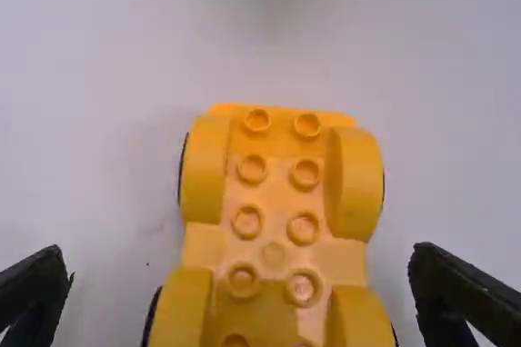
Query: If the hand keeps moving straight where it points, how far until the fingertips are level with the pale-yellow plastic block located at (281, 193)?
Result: 1.7 centimetres
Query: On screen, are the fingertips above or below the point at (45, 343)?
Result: Above
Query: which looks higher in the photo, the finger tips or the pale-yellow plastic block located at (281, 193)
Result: The pale-yellow plastic block located at (281, 193)
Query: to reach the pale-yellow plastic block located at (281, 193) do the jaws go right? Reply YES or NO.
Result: YES
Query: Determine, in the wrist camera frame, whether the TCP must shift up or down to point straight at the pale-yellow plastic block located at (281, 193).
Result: Up
